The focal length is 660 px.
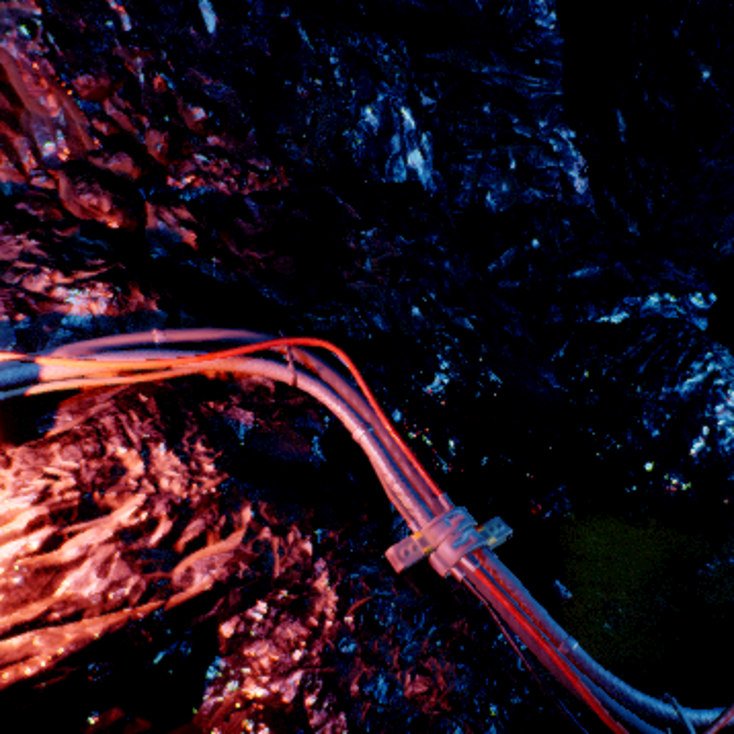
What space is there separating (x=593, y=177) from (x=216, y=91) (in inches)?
101

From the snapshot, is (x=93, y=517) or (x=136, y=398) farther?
(x=136, y=398)

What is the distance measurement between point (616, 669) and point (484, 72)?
339 cm

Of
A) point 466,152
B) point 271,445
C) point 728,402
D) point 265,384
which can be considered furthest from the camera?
point 466,152

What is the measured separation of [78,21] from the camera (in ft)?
10.8

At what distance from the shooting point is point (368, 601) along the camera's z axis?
2.39 metres

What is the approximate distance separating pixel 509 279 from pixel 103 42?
2.52 m

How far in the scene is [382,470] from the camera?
9.10 ft

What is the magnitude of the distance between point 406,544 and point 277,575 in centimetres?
49

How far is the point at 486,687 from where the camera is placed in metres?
2.25

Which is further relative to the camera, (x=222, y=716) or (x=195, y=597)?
(x=195, y=597)

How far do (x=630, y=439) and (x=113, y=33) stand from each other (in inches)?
130

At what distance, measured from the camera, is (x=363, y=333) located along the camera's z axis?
344 cm

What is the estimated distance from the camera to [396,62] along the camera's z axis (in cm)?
380

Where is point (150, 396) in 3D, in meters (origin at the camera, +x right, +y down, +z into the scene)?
(-0.83, 0.13, 2.82)

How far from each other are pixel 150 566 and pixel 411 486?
99 cm

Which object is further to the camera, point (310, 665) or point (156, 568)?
point (156, 568)

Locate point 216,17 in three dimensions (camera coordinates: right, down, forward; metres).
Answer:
(-0.69, -1.69, 3.45)

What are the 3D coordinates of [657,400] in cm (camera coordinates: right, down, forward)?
(171, 20, 360)

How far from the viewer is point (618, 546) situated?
2.99 metres

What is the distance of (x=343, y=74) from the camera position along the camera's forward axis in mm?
3632

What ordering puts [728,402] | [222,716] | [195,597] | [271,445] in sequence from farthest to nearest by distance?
[728,402], [271,445], [195,597], [222,716]

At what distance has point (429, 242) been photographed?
151 inches
